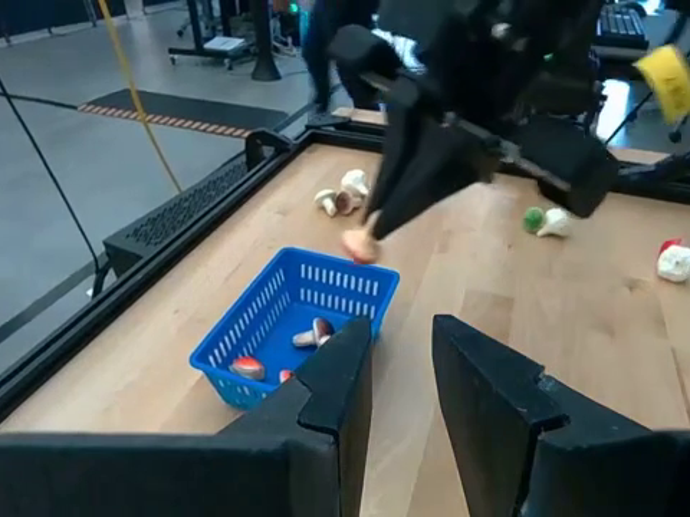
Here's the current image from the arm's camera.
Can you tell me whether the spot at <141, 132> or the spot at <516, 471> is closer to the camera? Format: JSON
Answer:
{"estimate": "spot at <516, 471>"}
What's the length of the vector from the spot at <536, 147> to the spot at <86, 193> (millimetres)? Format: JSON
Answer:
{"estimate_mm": 2543}
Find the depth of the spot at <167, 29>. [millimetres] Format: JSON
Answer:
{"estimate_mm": 5085}
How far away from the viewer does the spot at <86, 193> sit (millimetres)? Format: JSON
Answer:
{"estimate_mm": 2340}
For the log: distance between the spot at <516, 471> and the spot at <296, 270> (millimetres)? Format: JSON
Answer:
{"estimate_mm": 379}
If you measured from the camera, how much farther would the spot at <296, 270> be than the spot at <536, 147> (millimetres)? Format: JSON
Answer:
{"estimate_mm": 220}
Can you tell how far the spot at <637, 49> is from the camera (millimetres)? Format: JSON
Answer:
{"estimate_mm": 1043}
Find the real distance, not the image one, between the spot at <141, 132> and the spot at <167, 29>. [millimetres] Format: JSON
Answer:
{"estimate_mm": 2807}
